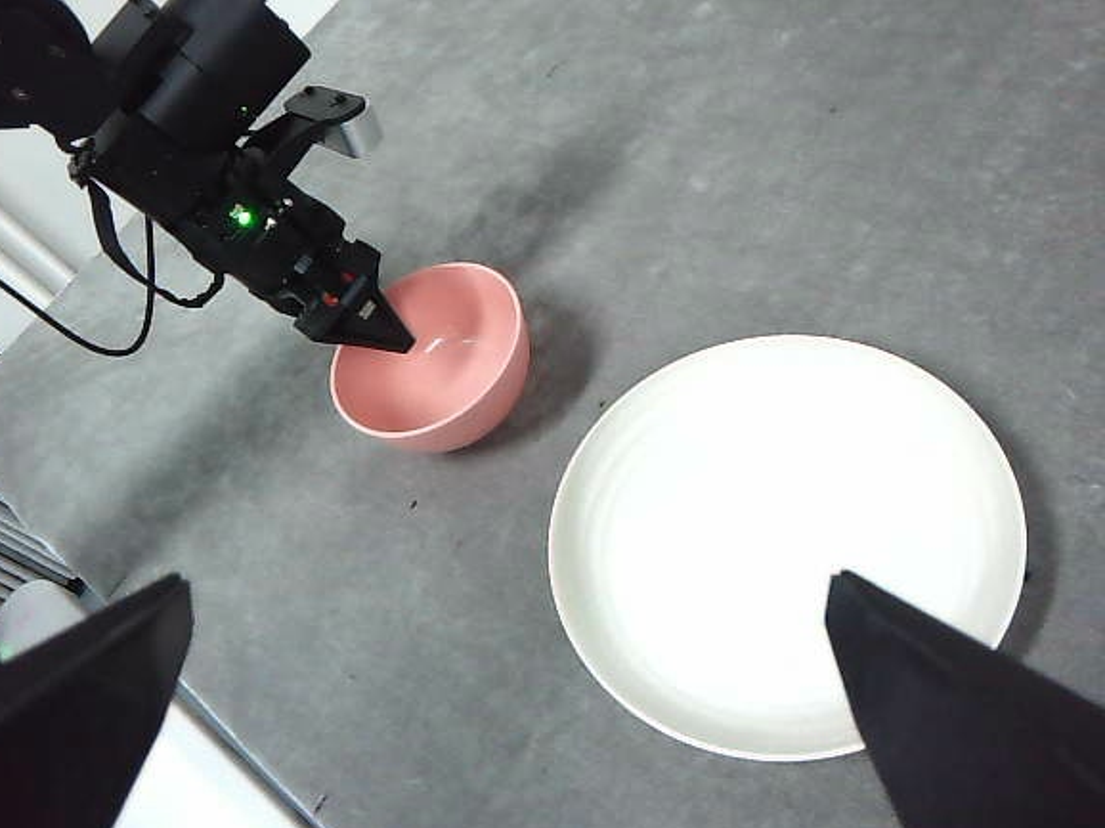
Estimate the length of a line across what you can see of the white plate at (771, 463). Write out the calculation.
Real size ≈ 20.2 cm
Edges: (598, 681), (964, 401)
Size in the image = sqrt((964 - 598)^2 + (681 - 401)^2) = 461 px
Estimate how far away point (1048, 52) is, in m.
0.50
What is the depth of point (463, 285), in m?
0.52
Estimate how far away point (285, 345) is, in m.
0.63
